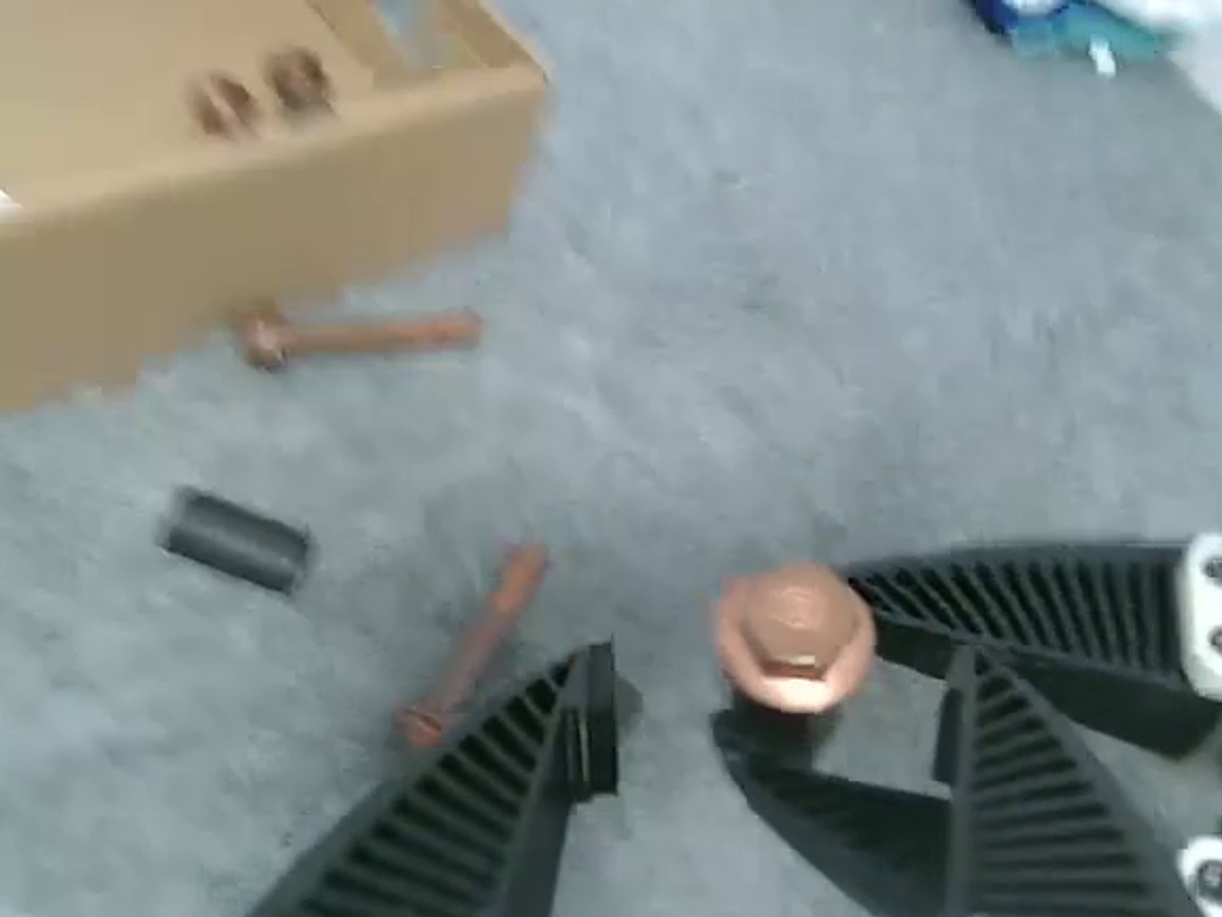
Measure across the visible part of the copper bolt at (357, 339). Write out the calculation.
Actual size ≈ 7.5 cm
Endpoints: (240, 339), (478, 339)
Size in the image = 478 − 240 = 238 px
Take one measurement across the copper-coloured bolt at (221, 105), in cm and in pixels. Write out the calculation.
Actual size ≈ 2.4 cm
Endpoints: (189, 105), (257, 105)
Size in the image = 257 − 189 = 68 px
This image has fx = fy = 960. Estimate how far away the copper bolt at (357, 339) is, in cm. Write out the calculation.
Distance = focal length × actual size ÷ size in the image = 960 × 7.5 ÷ 238 = 30.3 cm
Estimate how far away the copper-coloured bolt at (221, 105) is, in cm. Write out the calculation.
Distance = focal length × actual size ÷ size in the image = 960 × 2.4 ÷ 68 = 33.9 cm
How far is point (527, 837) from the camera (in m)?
0.095
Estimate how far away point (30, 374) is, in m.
0.260
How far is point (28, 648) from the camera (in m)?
0.240
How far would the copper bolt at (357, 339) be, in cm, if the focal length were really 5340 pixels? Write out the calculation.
Distance = focal length × actual size ÷ size in the image = 5340 × 7.5 ÷ 238 = 168.3 cm
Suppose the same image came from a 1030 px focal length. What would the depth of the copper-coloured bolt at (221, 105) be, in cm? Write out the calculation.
Distance = focal length × actual size ÷ size in the image = 1030 × 2.4 ÷ 68 = 36.4 cm
